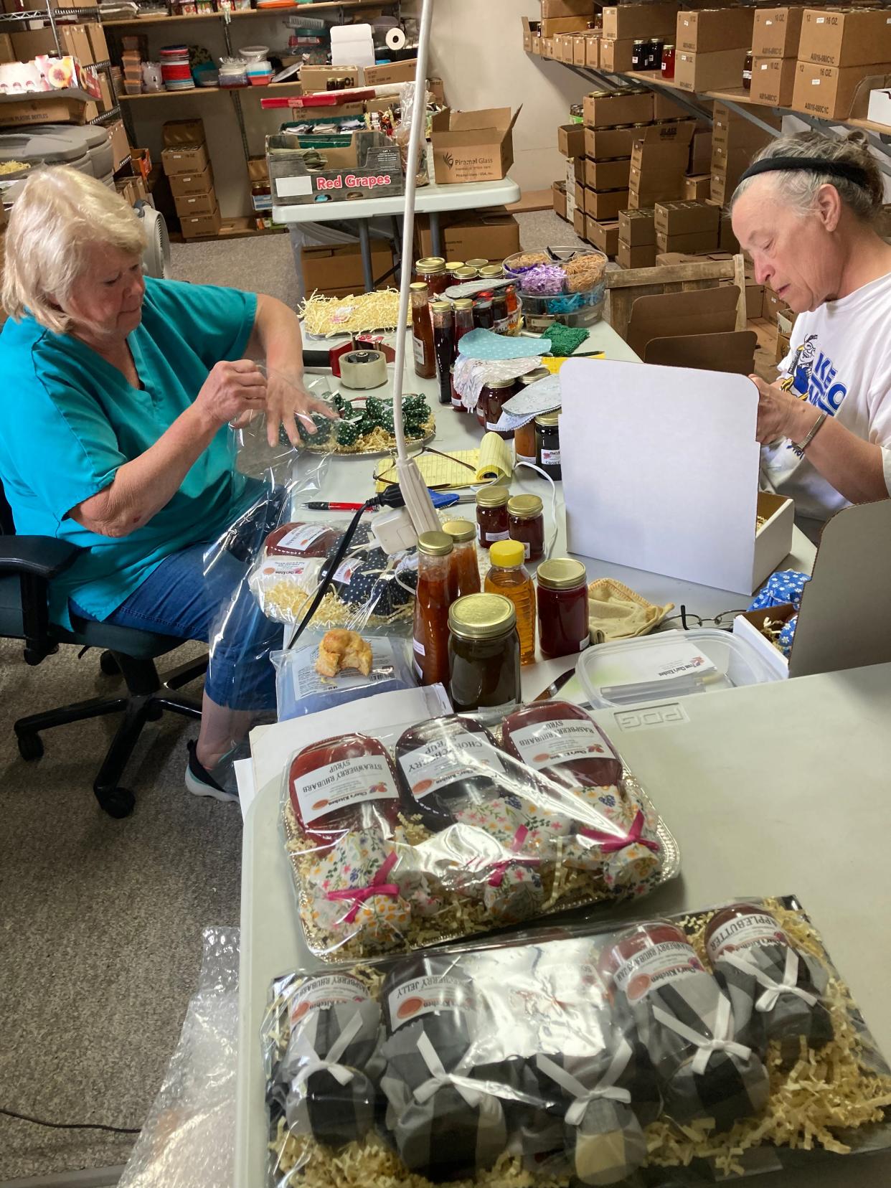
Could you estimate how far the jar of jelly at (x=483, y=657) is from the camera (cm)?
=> 126.6 cm
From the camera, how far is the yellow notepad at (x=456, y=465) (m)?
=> 1.986 m
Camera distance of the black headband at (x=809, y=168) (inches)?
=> 72.9 in
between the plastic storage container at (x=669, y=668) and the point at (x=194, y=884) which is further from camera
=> the point at (x=194, y=884)
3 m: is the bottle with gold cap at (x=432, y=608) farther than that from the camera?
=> no
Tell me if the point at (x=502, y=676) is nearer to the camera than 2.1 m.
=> yes
